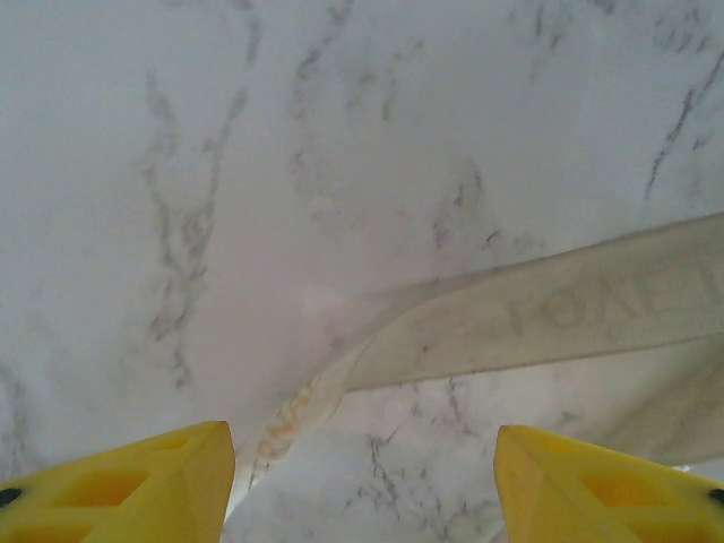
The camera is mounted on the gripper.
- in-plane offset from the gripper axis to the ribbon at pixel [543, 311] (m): right: 0.042 / up: 0.020
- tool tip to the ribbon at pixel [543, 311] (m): 0.052
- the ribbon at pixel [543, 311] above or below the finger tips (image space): above
